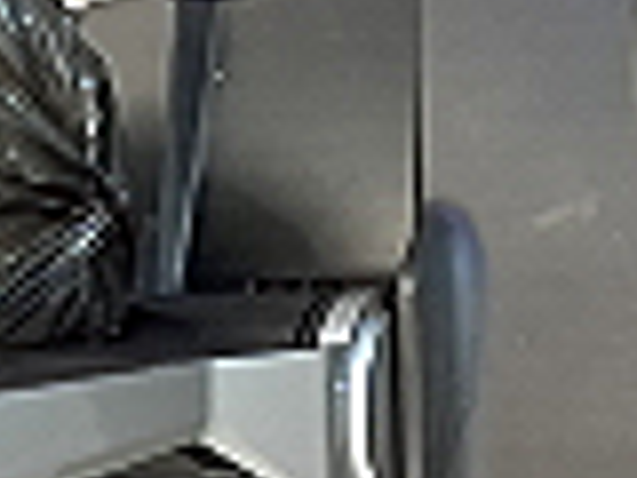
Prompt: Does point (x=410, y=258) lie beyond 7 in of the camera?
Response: yes

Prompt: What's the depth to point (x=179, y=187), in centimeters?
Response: 52.4 cm

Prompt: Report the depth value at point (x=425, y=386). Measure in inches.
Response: 15.0 in

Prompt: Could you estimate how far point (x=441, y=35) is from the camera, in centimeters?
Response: 43.7 cm

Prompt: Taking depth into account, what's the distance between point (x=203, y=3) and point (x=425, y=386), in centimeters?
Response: 34.6 cm

